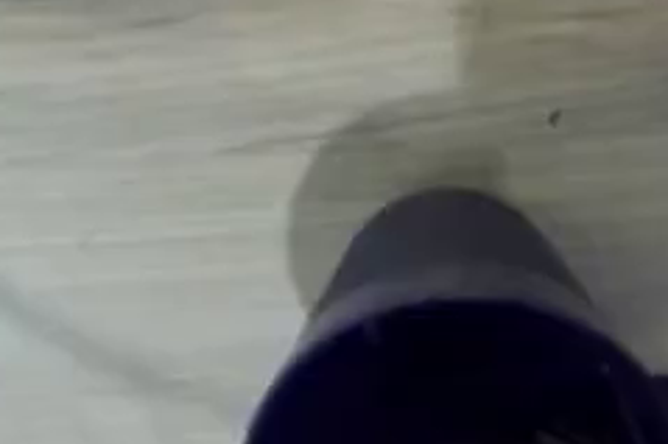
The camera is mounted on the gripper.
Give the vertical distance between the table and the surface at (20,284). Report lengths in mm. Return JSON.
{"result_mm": 0}
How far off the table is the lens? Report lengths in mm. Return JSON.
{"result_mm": 255}
